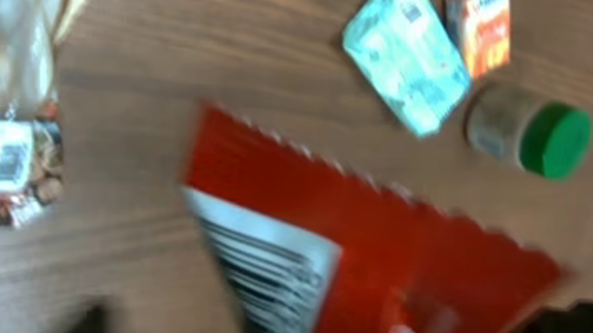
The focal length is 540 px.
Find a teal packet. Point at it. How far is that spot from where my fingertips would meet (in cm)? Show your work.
Where the fingertips would meet: at (242, 324), depth ≈ 9.5 cm
Teal packet: at (400, 47), depth ≈ 41.2 cm
Forward = object depth - fingertip depth = 41.2 - 9.5 = 31.7 cm
Right of the fingertips ≈ 11.7 cm
Down from the fingertips ≈ -9.9 cm
Total distance = sqrt(forward^2 + right^2 + down^2) = sqrt(31.7^2 + 11.7^2 + (-9.9)^2) = 35.2 cm
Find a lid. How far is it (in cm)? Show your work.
Pixel: (555, 140)
Edge pixels: (541, 175), (570, 106)
Apparent span = sqrt((570 - 541)^2 + (175 - 106)^2) = 75 px
Physical span ≈ 6.3 cm
Distance from the camera = focal length * physical span / apparent span = 540 * 6.3 / 75 = 45.4 cm
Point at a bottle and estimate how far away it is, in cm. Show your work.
Pixel: (525, 129)
Edge pixels: (516, 165), (540, 96)
Apparent span = sqrt((540 - 516)^2 + (165 - 96)^2) = 73 px
Physical span ≈ 6.4 cm
Distance from the camera = focal length * physical span / apparent span = 540 * 6.4 / 73 = 47.3 cm
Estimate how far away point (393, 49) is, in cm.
41.0
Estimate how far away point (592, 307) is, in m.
0.157
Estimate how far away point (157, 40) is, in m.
0.335
